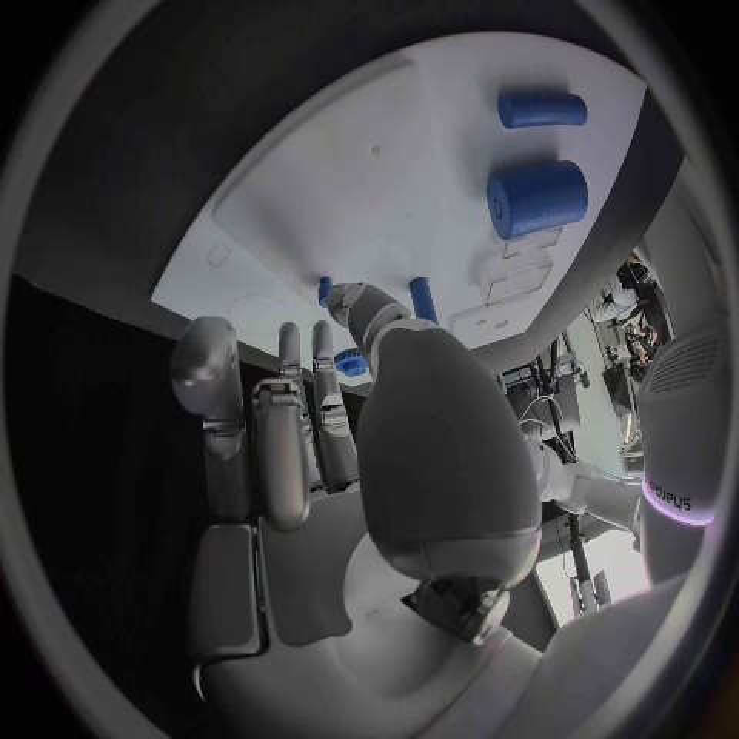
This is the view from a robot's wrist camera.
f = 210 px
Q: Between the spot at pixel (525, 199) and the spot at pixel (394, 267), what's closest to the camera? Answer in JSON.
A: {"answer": "spot at pixel (525, 199)"}
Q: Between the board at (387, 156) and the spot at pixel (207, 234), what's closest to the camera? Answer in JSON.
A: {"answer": "board at (387, 156)"}
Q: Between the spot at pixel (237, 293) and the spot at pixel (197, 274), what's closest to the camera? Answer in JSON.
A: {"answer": "spot at pixel (197, 274)"}
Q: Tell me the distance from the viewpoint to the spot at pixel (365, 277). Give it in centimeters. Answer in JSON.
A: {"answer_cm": 14.3}
